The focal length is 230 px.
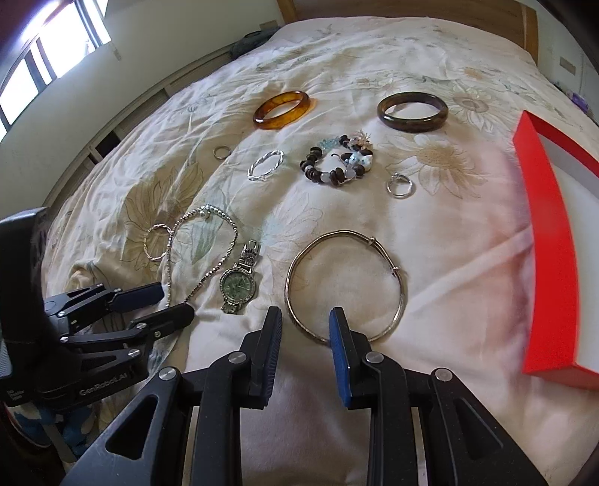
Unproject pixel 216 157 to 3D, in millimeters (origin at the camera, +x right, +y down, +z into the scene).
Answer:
(-101, -111, 233)

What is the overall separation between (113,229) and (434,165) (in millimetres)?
320

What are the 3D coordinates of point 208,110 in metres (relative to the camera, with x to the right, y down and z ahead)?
(-0.163, -0.245, 0.311)

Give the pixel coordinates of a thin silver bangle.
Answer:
[344, 232]

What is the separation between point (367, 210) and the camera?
5.78 inches

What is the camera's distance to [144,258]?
0.19 metres

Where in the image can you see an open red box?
(550, 261)

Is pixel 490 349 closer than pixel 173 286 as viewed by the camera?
Yes

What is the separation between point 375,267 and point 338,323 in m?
0.04

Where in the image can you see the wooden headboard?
[411,7]

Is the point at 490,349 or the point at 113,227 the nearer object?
the point at 490,349

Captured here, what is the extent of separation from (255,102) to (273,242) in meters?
0.23

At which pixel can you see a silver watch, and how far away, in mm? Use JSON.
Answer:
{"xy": [238, 286], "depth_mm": 144}

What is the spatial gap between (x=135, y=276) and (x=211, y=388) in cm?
18.0

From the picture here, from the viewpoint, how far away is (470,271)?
10.9cm

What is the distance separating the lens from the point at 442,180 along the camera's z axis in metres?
0.14

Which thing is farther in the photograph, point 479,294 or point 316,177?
point 316,177

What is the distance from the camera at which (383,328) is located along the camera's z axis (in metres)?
0.11

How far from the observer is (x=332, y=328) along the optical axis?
106 mm

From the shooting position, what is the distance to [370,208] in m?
0.15

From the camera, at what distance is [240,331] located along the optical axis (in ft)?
0.40
